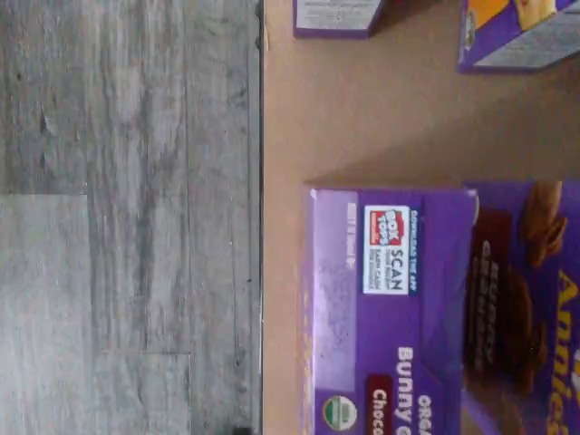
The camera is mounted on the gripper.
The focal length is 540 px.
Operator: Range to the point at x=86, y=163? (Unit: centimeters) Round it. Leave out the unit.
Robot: 42
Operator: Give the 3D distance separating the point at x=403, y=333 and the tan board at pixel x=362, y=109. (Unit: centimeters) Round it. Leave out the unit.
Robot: 22
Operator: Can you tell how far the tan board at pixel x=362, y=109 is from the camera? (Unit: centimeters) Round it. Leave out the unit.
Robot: 35
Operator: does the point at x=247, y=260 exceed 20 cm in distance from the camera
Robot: yep
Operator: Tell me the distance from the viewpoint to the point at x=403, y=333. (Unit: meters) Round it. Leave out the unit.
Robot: 0.15
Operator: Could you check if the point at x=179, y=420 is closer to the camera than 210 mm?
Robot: nope
